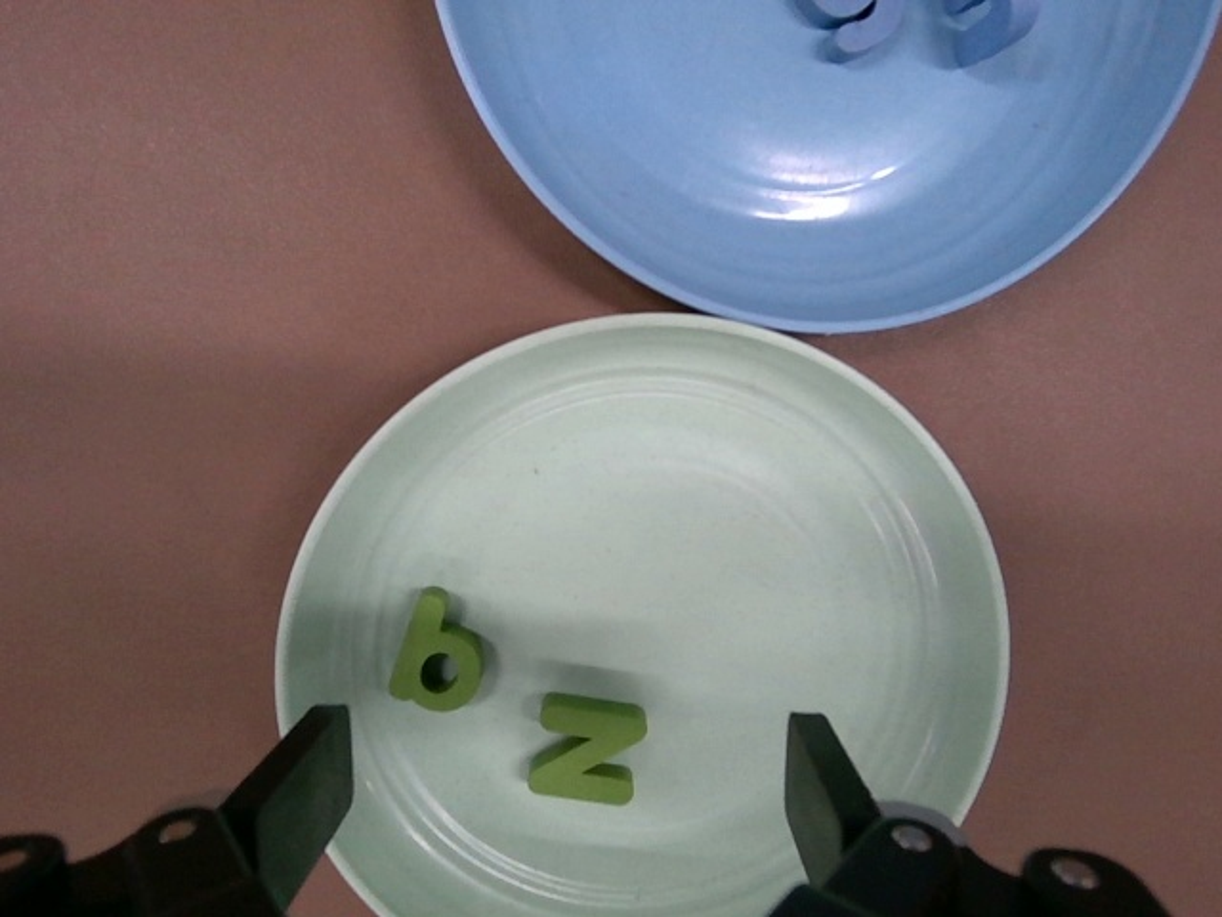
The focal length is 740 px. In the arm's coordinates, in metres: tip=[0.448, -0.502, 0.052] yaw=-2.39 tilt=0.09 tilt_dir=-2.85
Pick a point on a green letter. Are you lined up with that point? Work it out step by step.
Green letter: pixel (600, 726)
Where the gripper would land: (567, 654)
Error right in the picture ≈ 0.008 m
Error up in the picture ≈ -0.019 m
Picture right, in the arm's axes = (cos(yaw), sin(yaw)) = (cos(-2.39), sin(-2.39)) = (-0.731, -0.683)
Picture up, in the arm's axes = (-sin(yaw), cos(yaw)) = (0.683, -0.731)
Move = error right * picture right + error up * picture up = 0.008 * (-0.731, -0.683) + (-0.019) * (0.683, -0.731) = (-0.019, 0.008) m
New position = tip + move = (0.448, -0.502) + (-0.019, 0.008) = (0.429, -0.494) m
Length of the move = sqrt((-0.019)^2 + 0.008^2) = 0.021 m
Lined up (within 0.02 m)? 0.021 >= 0.02, so no
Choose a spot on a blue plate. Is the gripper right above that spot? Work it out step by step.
Blue plate: pixel (770, 182)
Where the gripper would land: (567, 654)
Error right in the picture ≈ 0.060 m
Error up in the picture ≈ 0.133 m
Picture right, in the arm's axes = (cos(yaw), sin(yaw)) = (cos(-2.39), sin(-2.39)) = (-0.731, -0.683)
Picture up, in the arm's axes = (-sin(yaw), cos(yaw)) = (0.683, -0.731)
Move = error right * picture right + error up * picture up = 0.060 * (-0.731, -0.683) + 0.133 * (0.683, -0.731) = (0.047, -0.138) m
New position = tip + move = (0.448, -0.502) + (0.047, -0.138) = (0.495, -0.640) m
Length of the move = sqrt(0.047^2 + (-0.138)^2) = 0.146 m
Lined up (within 0.02 m)? 0.146 >= 0.02, so no
